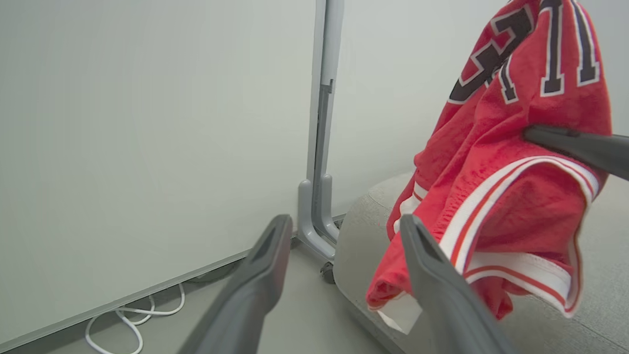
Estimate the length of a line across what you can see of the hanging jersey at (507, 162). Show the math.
Real span ≈ 12.1 cm
Edge pixels: (427, 144), (604, 184)
Span in pixels = √((604 - 427)² + (184 - 144)²) = 181 px
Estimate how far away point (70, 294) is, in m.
0.499
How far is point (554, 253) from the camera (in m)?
0.167
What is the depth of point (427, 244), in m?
0.081
